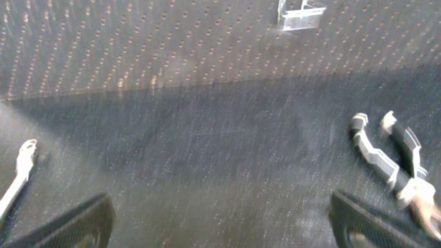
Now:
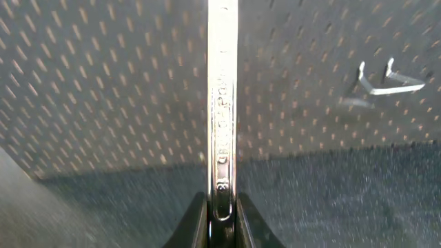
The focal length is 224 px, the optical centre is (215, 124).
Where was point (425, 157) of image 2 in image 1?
[340, 83]
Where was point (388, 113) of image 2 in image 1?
[312, 42]
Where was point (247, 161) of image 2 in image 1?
[193, 85]
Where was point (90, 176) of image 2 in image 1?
[53, 97]
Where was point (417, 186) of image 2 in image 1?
[324, 104]
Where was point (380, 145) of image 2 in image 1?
[307, 74]
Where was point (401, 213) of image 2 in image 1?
[305, 123]
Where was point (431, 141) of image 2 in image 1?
[348, 72]
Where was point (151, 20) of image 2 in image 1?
out of view
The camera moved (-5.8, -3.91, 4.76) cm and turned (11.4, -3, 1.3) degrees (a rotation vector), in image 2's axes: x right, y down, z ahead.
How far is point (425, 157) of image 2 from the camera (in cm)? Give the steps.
In image 1: (340, 83)
Lens distortion: small
Corrected for the turn = (340, 83) rotated by (-11.4, 3, -1.3) degrees = (353, 124)
Disparity in x = 353 - 425 = -72 px
Pixels from centre = 353 - 215 = 138 px
Depth = (focal length * move right - pixels from centre * move ahead) / disparity = (224 * (-5.8) - 138 * 4.76) / (-72) = (-1299.2 - 656.88) / (-72) = -1956.08 / (-72) = 27.2 cm
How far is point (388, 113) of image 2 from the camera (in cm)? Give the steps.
In image 1: (312, 42)
Lens distortion: small
Corrected for the turn = (312, 42) rotated by (-11.4, 3, -1.3) degrees = (319, 86)
Disparity in x = 319 - 388 = -69 px
Pixels from centre = 319 - 215 = 104 px
Depth = (focal length * move right - pixels from centre * move ahead) / disparity = (224 * (-5.8) - 104 * 4.76) / (-69) = (-1299.2 - 495.04) / (-69) = -1794.24 / (-69) = 26.0 cm
